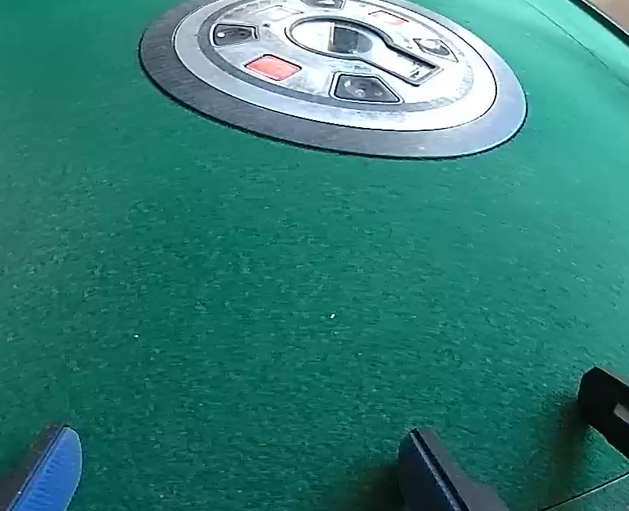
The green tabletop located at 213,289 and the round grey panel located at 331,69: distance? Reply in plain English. I get 0.153 meters.
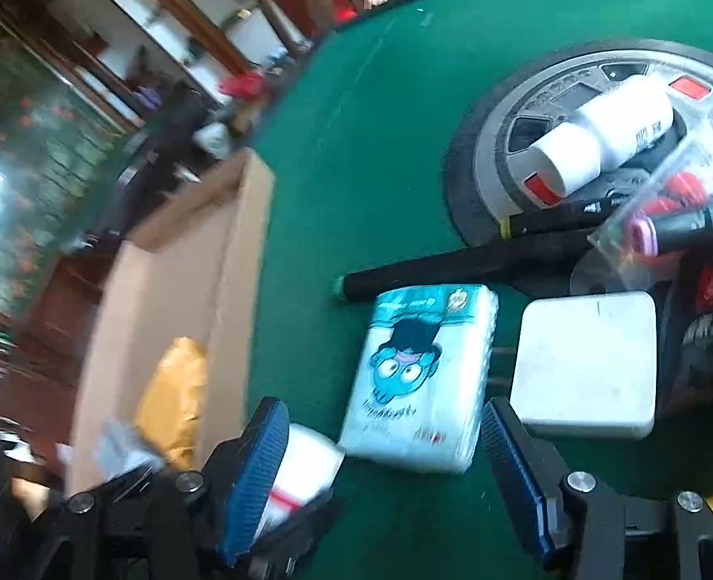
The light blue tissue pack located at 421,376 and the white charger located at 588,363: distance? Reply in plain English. I get 0.064 meters.
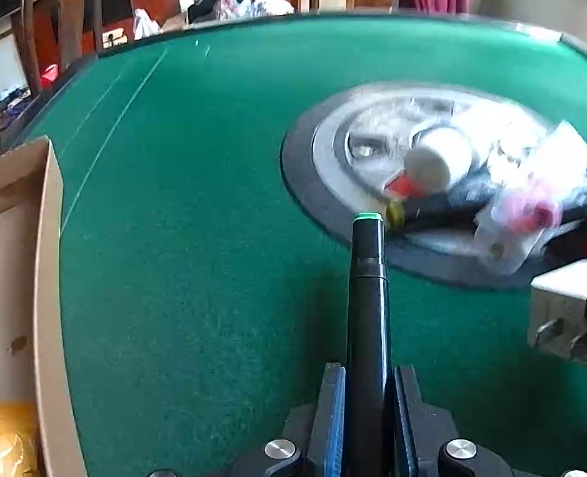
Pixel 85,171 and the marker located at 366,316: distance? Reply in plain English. I get 0.242 meters.
